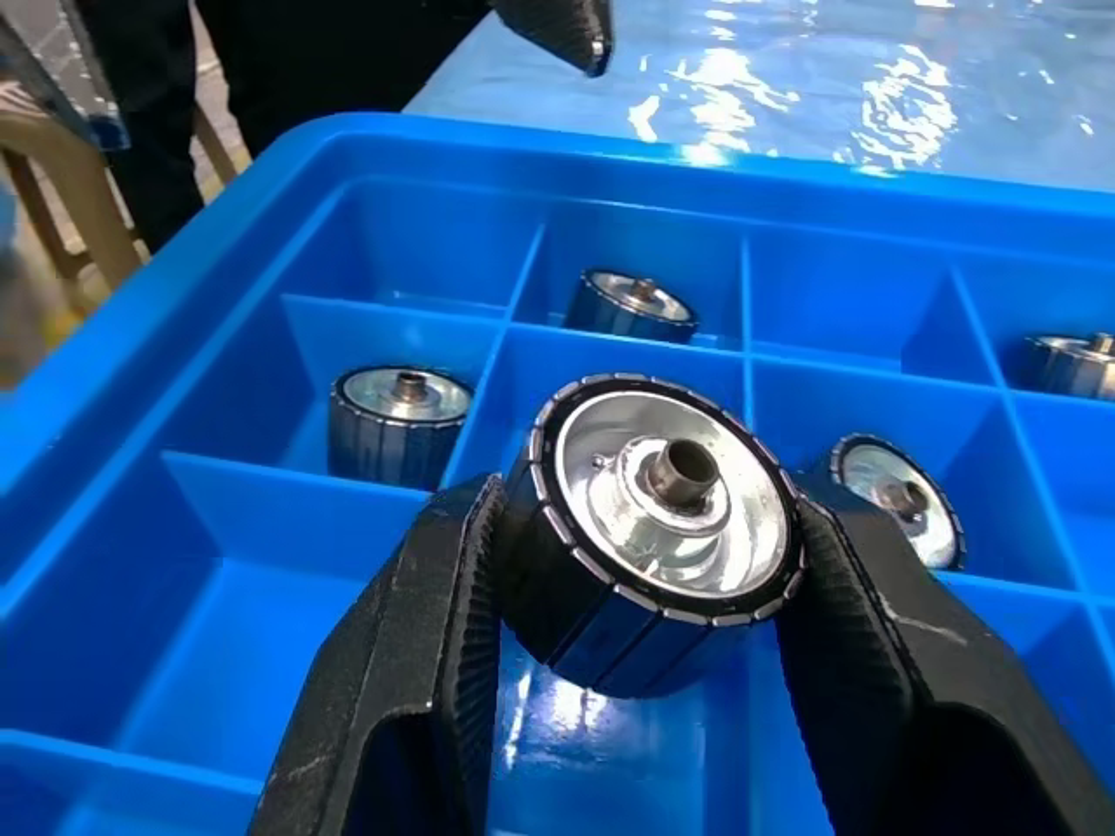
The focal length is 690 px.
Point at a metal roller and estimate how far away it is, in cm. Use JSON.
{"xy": [648, 540], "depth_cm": 7.8}
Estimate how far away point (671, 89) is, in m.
0.351
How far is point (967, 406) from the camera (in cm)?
14.4
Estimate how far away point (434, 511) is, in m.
0.084
